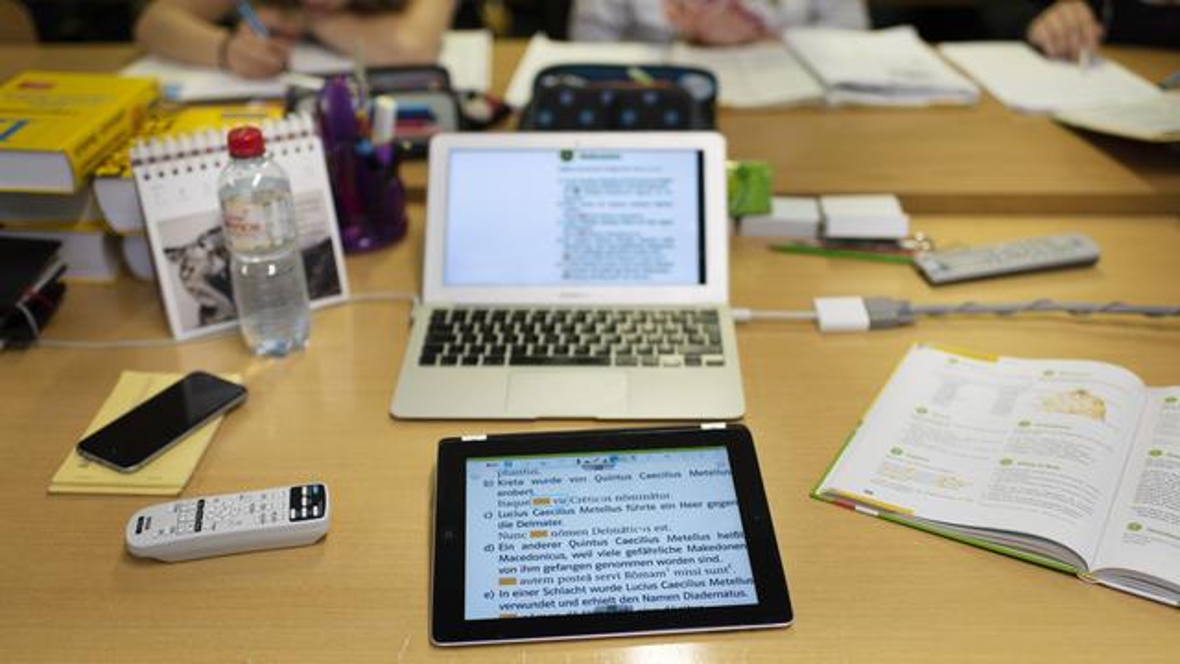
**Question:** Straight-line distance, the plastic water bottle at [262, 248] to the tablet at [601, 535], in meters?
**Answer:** Around 0.425 meters.

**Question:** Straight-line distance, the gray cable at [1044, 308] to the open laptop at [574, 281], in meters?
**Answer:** Around 0.448 meters.

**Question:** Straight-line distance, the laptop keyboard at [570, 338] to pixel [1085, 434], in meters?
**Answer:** Around 0.444 meters.

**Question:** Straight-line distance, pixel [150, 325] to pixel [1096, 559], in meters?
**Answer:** Around 0.849 meters.

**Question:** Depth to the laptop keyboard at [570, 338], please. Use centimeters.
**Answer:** Approximately 127.0 centimeters.

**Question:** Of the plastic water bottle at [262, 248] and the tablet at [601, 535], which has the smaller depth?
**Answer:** The tablet sits closer.

